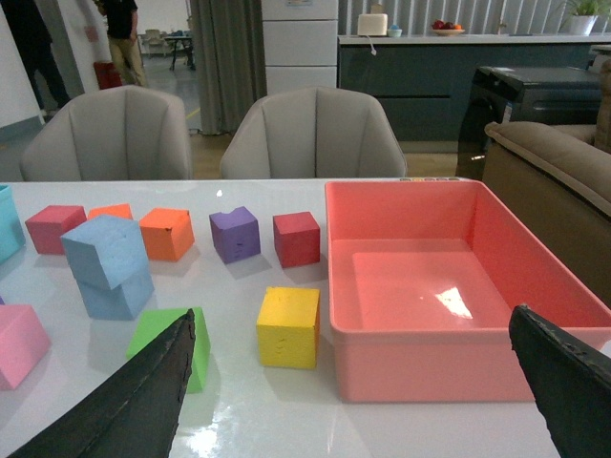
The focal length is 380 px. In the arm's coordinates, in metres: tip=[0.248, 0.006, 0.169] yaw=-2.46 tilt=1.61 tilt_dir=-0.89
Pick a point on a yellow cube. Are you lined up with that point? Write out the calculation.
Yellow cube: pixel (289, 325)
Going straight down, the gripper lands: below the image
Error right in the image ≈ -0.030 m
Error up in the image ≈ 0.217 m
Image right, in the arm's axes = (cos(yaw), sin(yaw)) = (cos(-2.46), sin(-2.46)) = (-0.777, -0.630)
Image up, in the arm's axes = (-sin(yaw), cos(yaw)) = (0.630, -0.777)
Move = error right × image right + error up × image up = -0.030 × (-0.777, -0.630) + 0.217 × (0.630, -0.777) = (0.160, -0.150) m
New position = tip + move = (0.248, 0.006) + (0.160, -0.150) = (0.408, -0.144) m
Length of the move = √(0.160² + (-0.150)²) = 0.219 m
Lined up (within 0.02 m)? 0.219 ≥ 0.02, so no
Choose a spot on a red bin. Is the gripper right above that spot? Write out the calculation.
Red bin: pixel (430, 378)
Going straight down, the gripper lands: below the image
Error right in the image ≈ 0.099 m
Error up in the image ≈ 0.167 m
Image right, in the arm's axes = (cos(yaw), sin(yaw)) = (cos(-2.46), sin(-2.46)) = (-0.777, -0.630)
Image up, in the arm's axes = (-sin(yaw), cos(yaw)) = (0.630, -0.777)
Move = error right × image right + error up × image up = 0.099 × (-0.777, -0.630) + 0.167 × (0.630, -0.777) = (0.028, -0.192) m
New position = tip + move = (0.248, 0.006) + (0.028, -0.192) = (0.276, -0.186) m
Length of the move = √(0.028² + (-0.192)²) = 0.194 m
Lined up (within 0.02 m)? 0.194 ≥ 0.02, so no
